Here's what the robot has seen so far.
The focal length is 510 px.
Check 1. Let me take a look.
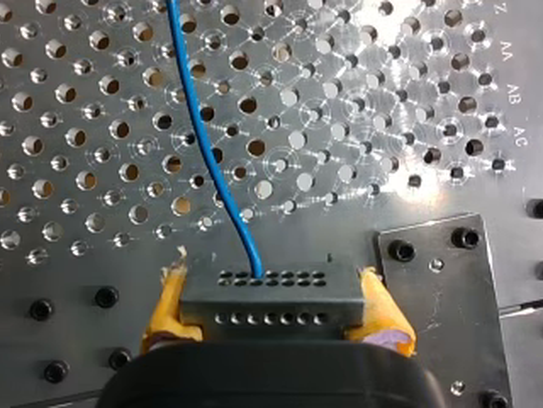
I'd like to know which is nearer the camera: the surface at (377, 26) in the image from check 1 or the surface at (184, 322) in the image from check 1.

surface at (184, 322) in the image from check 1

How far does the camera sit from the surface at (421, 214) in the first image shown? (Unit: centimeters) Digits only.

24.4

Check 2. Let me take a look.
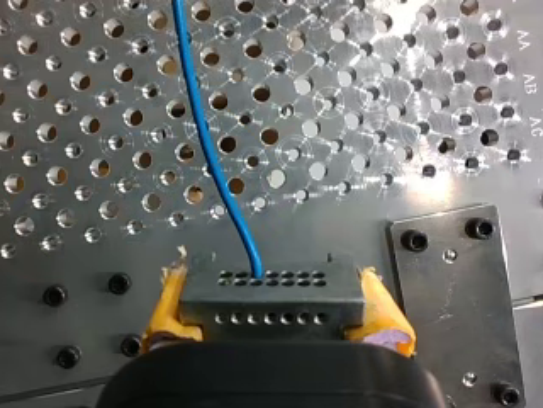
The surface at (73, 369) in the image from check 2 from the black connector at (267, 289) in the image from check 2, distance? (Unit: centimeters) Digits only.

16.5

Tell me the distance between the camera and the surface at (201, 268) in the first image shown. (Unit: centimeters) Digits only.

13.0

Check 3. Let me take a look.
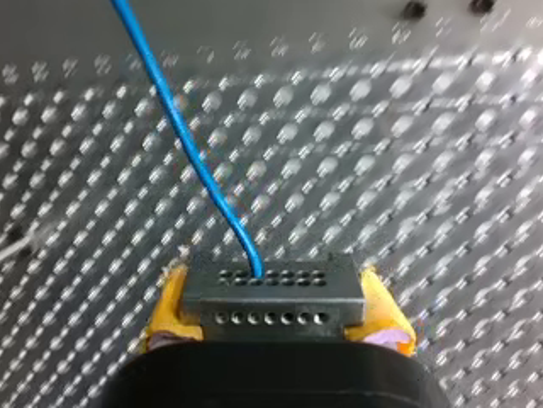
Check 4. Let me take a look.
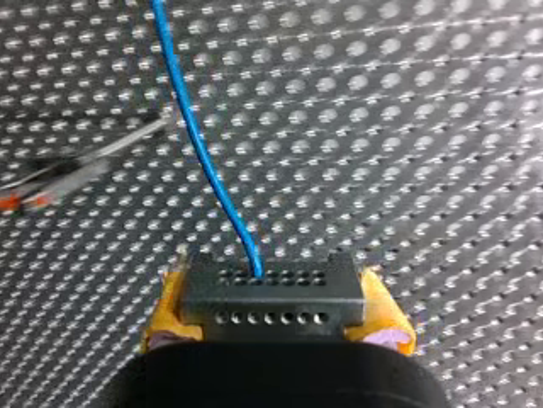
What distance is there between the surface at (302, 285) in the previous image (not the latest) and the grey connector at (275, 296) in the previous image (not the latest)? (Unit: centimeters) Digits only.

0.9

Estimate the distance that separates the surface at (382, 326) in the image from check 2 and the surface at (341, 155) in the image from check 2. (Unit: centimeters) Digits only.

13.5

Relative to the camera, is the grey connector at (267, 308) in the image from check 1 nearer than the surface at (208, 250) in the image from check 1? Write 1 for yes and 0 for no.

1

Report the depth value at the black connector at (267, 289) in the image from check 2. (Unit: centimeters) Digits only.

12.0

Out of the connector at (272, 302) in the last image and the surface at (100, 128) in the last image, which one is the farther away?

surface at (100, 128) in the last image

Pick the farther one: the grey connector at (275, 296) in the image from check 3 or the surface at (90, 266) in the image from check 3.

surface at (90, 266) in the image from check 3

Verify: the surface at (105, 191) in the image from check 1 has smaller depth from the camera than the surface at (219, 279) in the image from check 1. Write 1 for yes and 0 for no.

0

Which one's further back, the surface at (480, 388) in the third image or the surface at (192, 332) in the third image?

surface at (480, 388) in the third image

